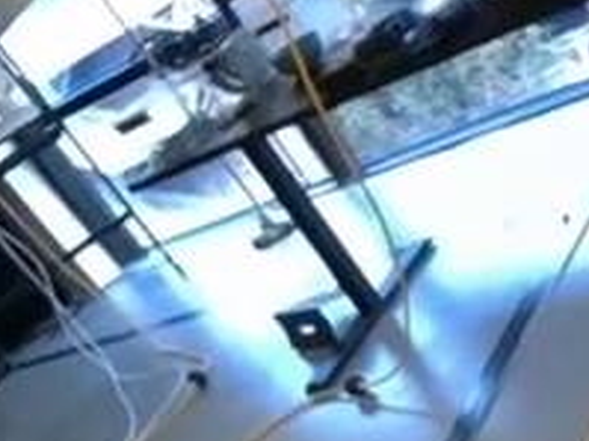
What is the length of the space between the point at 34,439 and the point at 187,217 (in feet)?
4.11

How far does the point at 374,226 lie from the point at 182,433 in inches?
39.66

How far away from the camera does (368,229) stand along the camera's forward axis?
361.0cm

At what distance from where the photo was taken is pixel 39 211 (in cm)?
461.5

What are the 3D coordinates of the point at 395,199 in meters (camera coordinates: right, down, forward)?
(0.410, -0.083, 3.912)

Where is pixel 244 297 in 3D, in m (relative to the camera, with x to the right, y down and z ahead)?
(-0.177, 0.307, 3.922)

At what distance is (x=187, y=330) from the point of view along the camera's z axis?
4019 mm

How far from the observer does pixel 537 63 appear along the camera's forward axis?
11.780 ft

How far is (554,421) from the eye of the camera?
2040mm

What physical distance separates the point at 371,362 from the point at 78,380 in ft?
5.70

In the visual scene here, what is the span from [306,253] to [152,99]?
4.497ft

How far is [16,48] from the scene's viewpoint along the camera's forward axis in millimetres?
4341

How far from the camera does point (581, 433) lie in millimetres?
1949

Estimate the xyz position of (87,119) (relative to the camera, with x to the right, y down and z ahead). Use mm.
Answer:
(-814, -401, 4445)

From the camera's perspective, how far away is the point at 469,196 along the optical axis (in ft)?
11.50

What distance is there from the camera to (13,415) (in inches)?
168.41
